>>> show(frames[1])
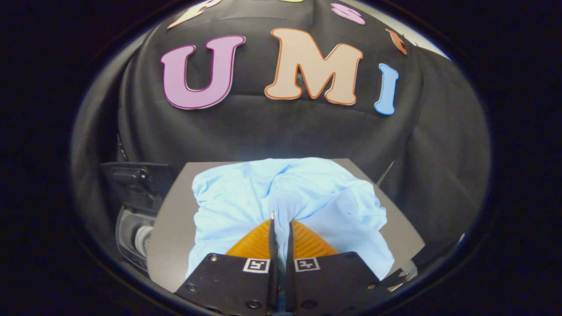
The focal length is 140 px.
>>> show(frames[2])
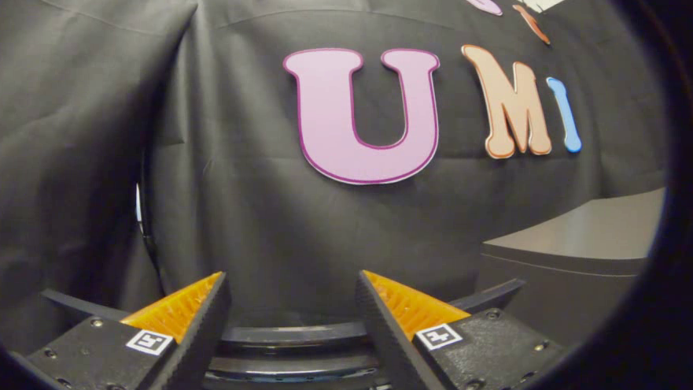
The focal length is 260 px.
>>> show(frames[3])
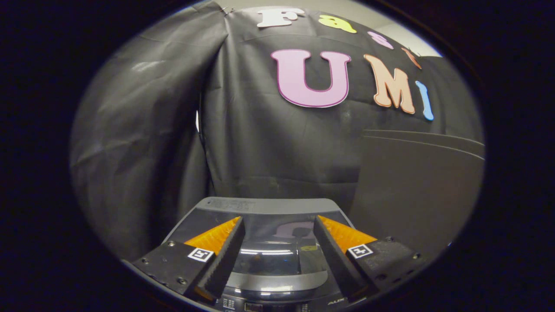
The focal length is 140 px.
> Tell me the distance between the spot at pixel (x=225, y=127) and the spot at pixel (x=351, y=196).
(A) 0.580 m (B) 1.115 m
A
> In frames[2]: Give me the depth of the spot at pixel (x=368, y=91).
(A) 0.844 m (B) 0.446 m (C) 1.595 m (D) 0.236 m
B
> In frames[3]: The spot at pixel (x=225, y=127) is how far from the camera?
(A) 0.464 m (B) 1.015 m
A
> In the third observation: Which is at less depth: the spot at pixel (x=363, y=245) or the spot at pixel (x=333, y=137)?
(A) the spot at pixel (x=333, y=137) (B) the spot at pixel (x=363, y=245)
B
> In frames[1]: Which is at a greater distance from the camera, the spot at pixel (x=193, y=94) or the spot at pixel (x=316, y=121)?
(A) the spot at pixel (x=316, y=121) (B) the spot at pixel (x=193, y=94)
A
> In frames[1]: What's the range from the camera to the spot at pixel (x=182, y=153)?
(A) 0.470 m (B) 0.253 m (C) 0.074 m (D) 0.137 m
A
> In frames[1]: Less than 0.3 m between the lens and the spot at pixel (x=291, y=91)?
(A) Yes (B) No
B
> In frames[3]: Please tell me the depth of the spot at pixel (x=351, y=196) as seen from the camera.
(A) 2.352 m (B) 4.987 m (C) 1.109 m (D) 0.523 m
D
